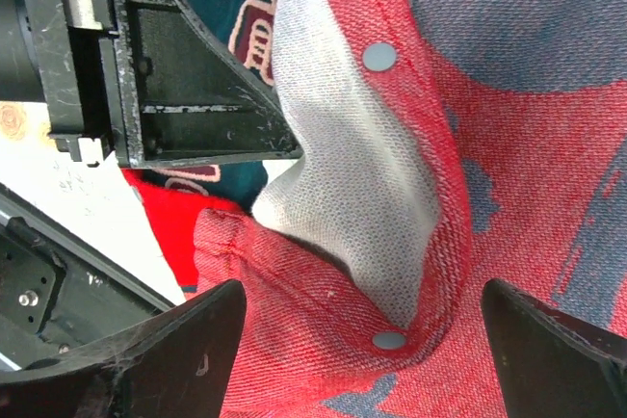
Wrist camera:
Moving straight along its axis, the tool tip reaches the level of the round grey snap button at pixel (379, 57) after 62 millimetres.
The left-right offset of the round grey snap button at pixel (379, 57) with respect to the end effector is 6 millimetres right.
